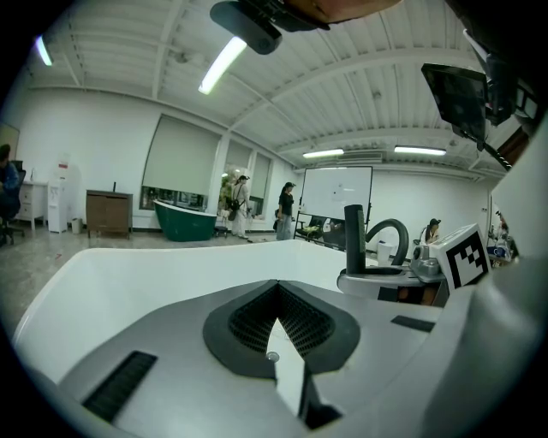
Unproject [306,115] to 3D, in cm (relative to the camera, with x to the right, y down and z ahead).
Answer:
(62.3, -210.4, 220.1)

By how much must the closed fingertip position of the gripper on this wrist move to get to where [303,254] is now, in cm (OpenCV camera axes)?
(22.5, 26.6, 96.6)

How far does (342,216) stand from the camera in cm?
192.4

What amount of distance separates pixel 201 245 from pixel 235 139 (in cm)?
276.2

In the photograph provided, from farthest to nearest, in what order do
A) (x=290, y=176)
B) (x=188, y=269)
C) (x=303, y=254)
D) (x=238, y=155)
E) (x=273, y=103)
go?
(x=290, y=176) > (x=238, y=155) > (x=273, y=103) > (x=303, y=254) > (x=188, y=269)

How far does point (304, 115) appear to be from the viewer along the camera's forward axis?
2.240 metres

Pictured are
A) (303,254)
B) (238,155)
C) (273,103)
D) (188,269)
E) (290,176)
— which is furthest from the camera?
(290,176)

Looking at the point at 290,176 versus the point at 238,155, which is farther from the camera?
the point at 290,176

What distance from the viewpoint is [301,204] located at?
7.902ft

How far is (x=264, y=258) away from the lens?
0.843m

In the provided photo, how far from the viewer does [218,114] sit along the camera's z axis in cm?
236.2

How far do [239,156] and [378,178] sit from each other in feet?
13.236

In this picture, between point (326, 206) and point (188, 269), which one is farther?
point (326, 206)

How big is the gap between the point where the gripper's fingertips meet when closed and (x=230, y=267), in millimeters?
660

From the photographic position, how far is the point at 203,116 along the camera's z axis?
218.6 cm

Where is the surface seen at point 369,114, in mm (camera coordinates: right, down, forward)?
(1719, -1918, 1691)

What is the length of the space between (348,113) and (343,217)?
2001mm

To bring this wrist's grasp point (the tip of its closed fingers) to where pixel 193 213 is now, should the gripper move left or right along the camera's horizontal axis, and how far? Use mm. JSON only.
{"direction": "left", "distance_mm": 1470}

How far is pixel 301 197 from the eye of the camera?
7.928 ft

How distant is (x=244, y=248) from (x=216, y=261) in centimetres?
17.6

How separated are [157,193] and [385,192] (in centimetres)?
567.4

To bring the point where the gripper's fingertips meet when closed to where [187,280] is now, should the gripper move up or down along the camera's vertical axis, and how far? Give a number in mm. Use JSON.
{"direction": "down", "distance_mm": 252}

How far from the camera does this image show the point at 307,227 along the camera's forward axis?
2925 millimetres

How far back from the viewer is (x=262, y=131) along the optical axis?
3.042 meters

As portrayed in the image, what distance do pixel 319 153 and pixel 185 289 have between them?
3689 mm

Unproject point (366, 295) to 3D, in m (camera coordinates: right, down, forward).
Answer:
(0.107, 0.093, 0.121)
